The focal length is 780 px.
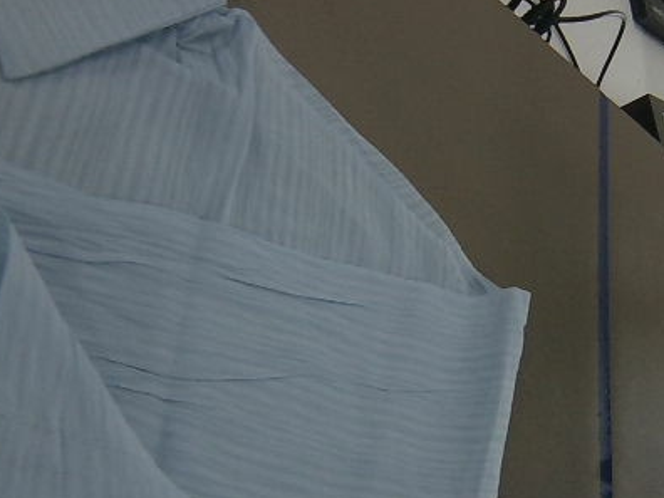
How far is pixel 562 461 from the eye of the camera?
0.386 metres

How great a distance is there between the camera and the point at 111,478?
227mm

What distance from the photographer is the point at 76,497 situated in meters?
0.217

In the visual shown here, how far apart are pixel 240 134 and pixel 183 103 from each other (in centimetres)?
2.4

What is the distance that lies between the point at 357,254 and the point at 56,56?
0.139 metres

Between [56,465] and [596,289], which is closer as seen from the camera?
[56,465]

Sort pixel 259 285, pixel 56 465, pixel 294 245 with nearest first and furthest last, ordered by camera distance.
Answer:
pixel 56 465
pixel 259 285
pixel 294 245

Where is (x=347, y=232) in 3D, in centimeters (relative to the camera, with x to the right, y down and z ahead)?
(0.7, -0.7, 33.9)

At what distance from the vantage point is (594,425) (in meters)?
0.414

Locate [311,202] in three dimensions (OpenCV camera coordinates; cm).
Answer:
(-0.9, -2.0, 33.2)

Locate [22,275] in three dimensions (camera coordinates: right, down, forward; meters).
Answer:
(-0.093, 0.008, 0.241)

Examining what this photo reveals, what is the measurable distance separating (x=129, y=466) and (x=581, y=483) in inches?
9.96

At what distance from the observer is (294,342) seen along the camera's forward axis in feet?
0.991

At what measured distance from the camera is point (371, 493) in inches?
11.72

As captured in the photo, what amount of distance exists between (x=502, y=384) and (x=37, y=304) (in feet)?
0.653

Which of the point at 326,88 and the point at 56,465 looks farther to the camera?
the point at 326,88

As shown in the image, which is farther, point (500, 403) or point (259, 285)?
point (500, 403)

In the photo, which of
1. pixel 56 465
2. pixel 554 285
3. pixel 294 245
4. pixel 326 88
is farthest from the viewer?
pixel 554 285

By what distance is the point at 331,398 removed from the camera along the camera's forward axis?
304 mm

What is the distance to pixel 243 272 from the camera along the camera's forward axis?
0.296m

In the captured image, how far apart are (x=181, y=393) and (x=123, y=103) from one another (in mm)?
107

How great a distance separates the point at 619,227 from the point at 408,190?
19.7 cm

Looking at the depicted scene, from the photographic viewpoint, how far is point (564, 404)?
402 mm
